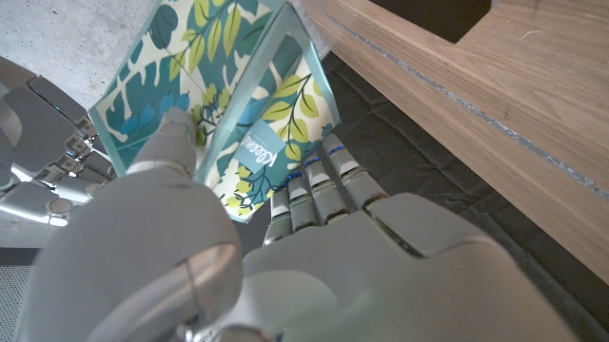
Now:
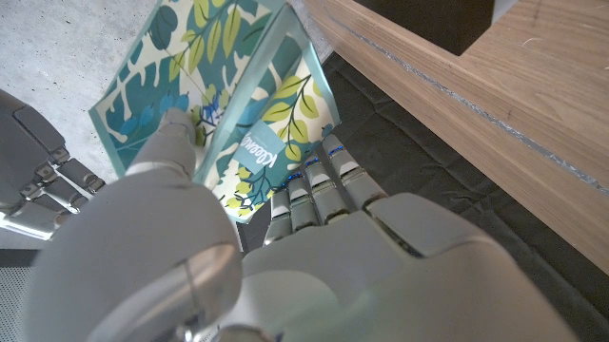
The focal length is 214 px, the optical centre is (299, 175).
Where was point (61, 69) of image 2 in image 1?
[47, 61]
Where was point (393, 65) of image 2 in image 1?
[389, 63]
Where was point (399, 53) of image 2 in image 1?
[394, 51]
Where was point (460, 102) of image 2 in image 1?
[455, 101]
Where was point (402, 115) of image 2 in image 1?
[397, 116]
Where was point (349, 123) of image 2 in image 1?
[346, 123]
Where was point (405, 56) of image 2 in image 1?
[401, 54]
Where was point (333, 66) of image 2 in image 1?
[329, 65]
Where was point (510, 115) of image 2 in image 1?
[507, 114]
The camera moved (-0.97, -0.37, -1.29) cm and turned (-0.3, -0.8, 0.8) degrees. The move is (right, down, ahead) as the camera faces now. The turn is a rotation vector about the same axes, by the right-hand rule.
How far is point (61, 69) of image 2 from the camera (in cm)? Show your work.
In image 1: (47, 61)
Lens distortion: small, but non-square pixels can throw off triangulation
Depth by eye ≈ 65.9 cm
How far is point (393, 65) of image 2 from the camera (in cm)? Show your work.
In image 1: (389, 63)
Lens distortion: small, but non-square pixels can throw off triangulation
Depth by eye ≈ 50.2 cm
